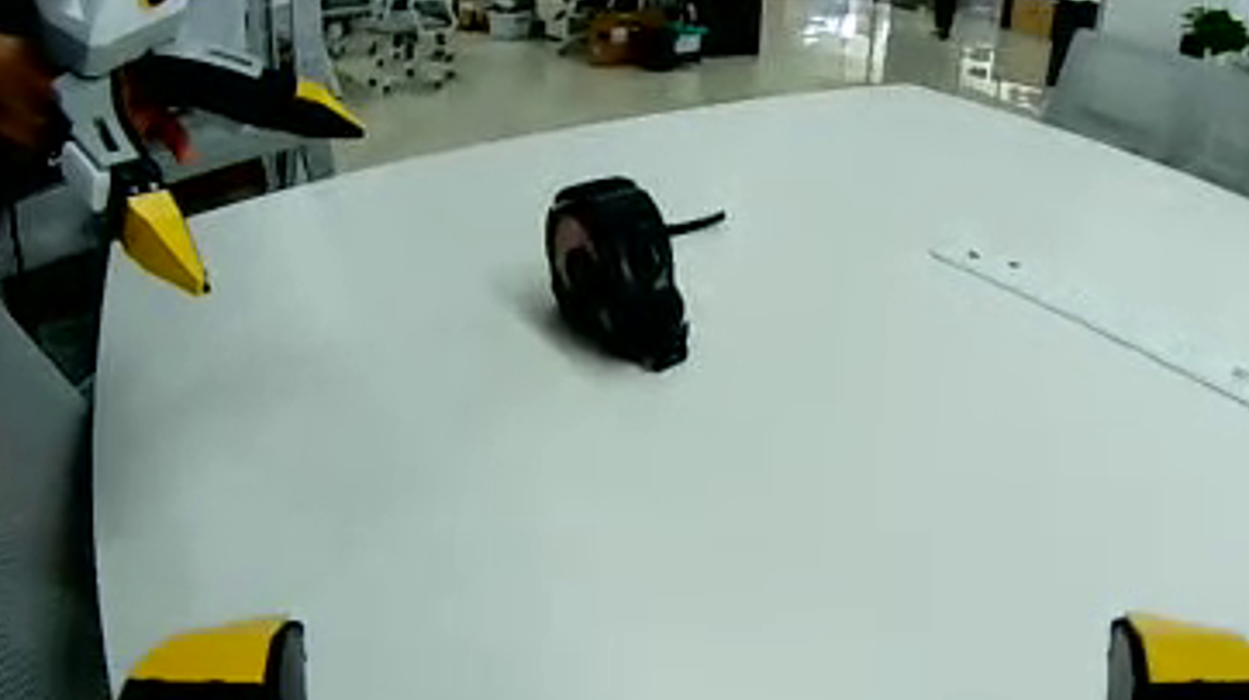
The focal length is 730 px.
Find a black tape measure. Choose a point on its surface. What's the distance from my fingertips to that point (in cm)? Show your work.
Where the fingertips would meet: pixel (735, 622), depth ≈ 12.5 cm
Black tape measure: pixel (612, 270), depth ≈ 38.2 cm
Forward = object depth - fingertip depth = 38.2 - 12.5 = 25.7 cm
Right of the fingertips ≈ -5.7 cm
Down from the fingertips ≈ -7.2 cm
Total distance = √(forward² + right² + down²) = √(25.7² + (-5.7)² + (-7.2)²) = 27.3 cm
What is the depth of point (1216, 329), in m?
0.479
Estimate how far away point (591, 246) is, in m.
0.387
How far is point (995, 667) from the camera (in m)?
0.233
